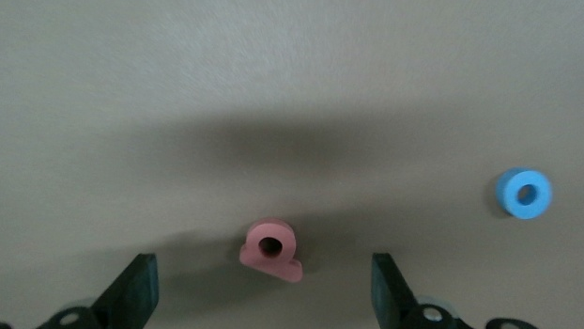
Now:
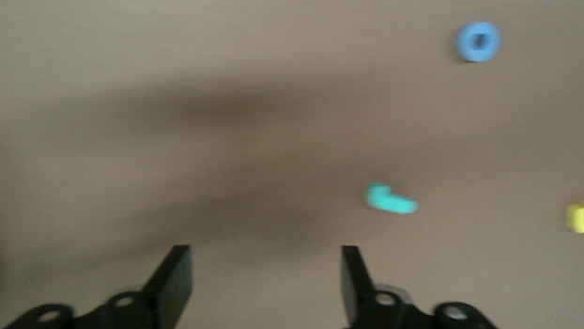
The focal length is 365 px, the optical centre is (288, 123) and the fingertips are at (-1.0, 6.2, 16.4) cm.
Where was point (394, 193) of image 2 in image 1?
out of view
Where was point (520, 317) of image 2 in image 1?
out of view
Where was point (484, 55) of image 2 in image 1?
[529, 212]
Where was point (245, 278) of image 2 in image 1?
out of view
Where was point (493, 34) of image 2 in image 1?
[543, 188]
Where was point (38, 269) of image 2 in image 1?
out of view
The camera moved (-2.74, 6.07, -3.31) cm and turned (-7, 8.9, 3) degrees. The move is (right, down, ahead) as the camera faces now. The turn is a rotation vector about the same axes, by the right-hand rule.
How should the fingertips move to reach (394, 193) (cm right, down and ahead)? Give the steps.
Same point in image 1: out of view, so can't triangulate
Depth by eye ≈ 25.0 cm
Right of the camera = (x - centre x) × depth / focal length = (394 - 288) × 25.0 / 365 = 7.3 cm
Down from the camera = (y - centre y) × depth / focal length = (193 - 123) × 25.0 / 365 = 4.8 cm
Offset = (right, down, depth) - fingertips = (7.3, 4.8, 25.0) - (-1.0, 6.2, 16.4) = (8.3, -1.4, 8.6) cm
Would closing now pinch that exact spot? no
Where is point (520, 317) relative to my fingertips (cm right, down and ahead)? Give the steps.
Same point in image 1: out of view, so can't triangulate
Depth by eye ≈ 30.4 cm
Right of the camera ≈ 19.6 cm
Down from the camera ≈ 16.3 cm
Offset = (right, down, depth) - fingertips = (19.6, 16.3, 30.4) - (-1.0, 6.2, 16.4) = (20.6, 10.1, 14.0) cm
Would closing now pinch that exact spot? no
